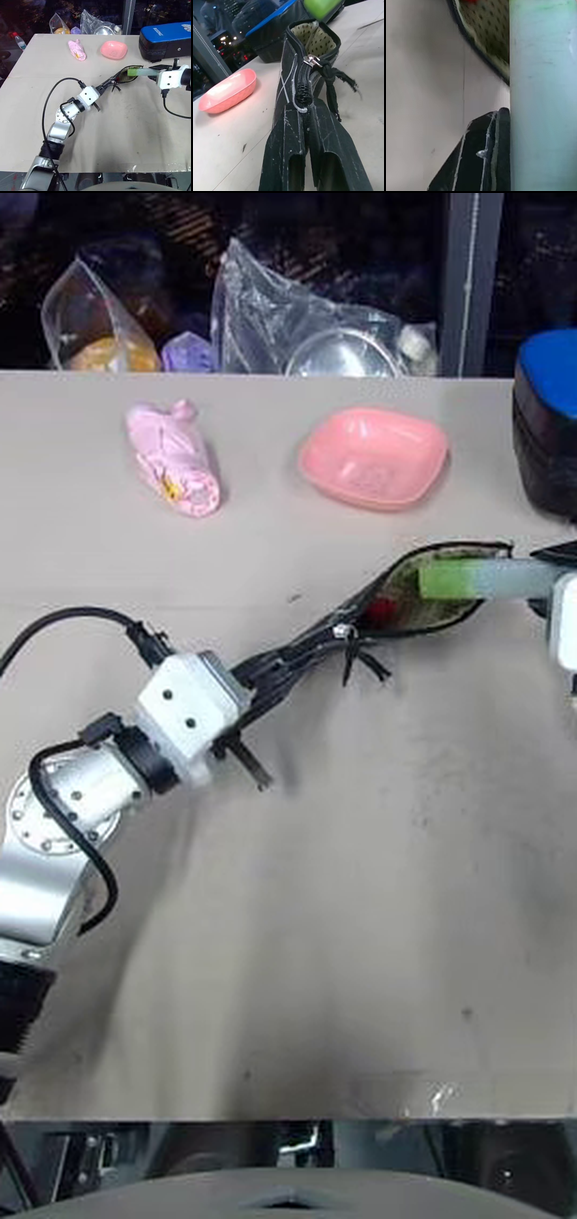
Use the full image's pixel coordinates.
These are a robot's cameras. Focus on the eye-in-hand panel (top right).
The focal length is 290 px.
range to the highlighter located at (551, 96): 9 cm
the spot at (522, 92) distance from the highlighter located at (551, 96): 1 cm
range to the spot at (470, 77): 26 cm
the spot at (478, 143) range from camera: 7 cm
depth at the spot at (512, 141): 9 cm
more distant of the spot at (419, 107) / the spot at (545, 172): the spot at (419, 107)
the spot at (512, 141)–the spot at (470, 77) distance: 18 cm
dist the spot at (419, 107) to the spot at (478, 143): 15 cm
